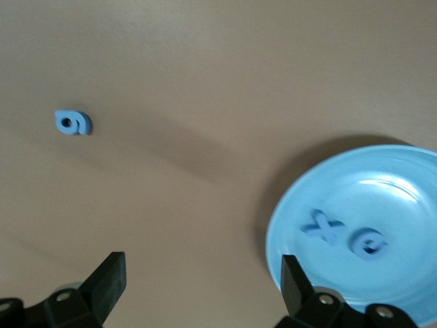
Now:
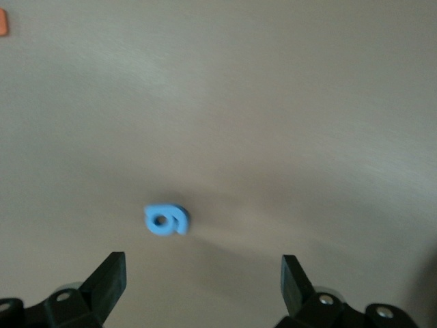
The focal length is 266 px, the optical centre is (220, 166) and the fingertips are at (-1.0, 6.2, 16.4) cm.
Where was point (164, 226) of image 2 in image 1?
[69, 127]
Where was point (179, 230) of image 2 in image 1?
[81, 132]
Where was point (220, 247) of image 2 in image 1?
[114, 148]
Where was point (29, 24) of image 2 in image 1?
out of view
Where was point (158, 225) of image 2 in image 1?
[65, 125]
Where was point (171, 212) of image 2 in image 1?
[76, 117]
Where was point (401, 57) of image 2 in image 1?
out of view
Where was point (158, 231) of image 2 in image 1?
[64, 130]
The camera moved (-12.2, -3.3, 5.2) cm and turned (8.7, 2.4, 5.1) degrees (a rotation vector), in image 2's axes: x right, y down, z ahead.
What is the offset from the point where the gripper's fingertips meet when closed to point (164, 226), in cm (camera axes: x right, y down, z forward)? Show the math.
In image 1: (69, 127)
Lens distortion: small
With the camera's turn undone = (69, 127) rotated by (-8.7, -2.4, -5.1) degrees = (54, 181)
Parallax in x = 54 − 164 = -110 px
Pixels from centre = 54 − 220 = -166 px
Depth = (focal length × move right − pixels from centre × move ahead) / parallax = (266 × (-12.2) − (-166) × 5.2) / (-110) = (-3245.2 − (-863.2)) / (-110) = -2382 / (-110) = 21.7 cm
Right of the camera = (x − centre x) × depth / focal length = (164 − 220) × 21.7 / 266 = -4.6 cm
Down from the camera = (y − centre y) × depth / focal length = (226 − 166) × 21.7 / 266 = 4.9 cm
From the fingertips = (right, down, depth) − fingertips = (-4.6, 4.9, 21.7) − (-1.0, 6.2, 16.4) = (-3.6, -1.3, 5.3) cm
Between the fingers? no
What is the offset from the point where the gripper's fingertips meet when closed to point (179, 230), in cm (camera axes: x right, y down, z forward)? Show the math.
In image 1: (81, 132)
Lens distortion: small
With the camera's turn undone = (81, 132) rotated by (-8.7, -2.4, -5.1) degrees = (66, 185)
Parallax in x = 66 − 179 = -113 px
Pixels from centre = 66 − 220 = -154 px
Depth = (focal length × move right − pixels from centre × move ahead) / parallax = (266 × (-12.2) − (-154) × 5.2) / (-113) = (-3245.2 − (-800.8)) / (-113) = -2444.4 / (-113) = 21.6 cm
Right of the camera = (x − centre x) × depth / focal length = (179 − 220) × 21.6 / 266 = -3.3 cm
Down from the camera = (y − centre y) × depth / focal length = (230 − 166) × 21.6 / 266 = 5.2 cm
From the fingertips = (right, down, depth) − fingertips = (-3.3, 5.2, 21.6) − (-1.0, 6.2, 16.4) = (-2.3, -1.0, 5.2) cm
Between the fingers? no
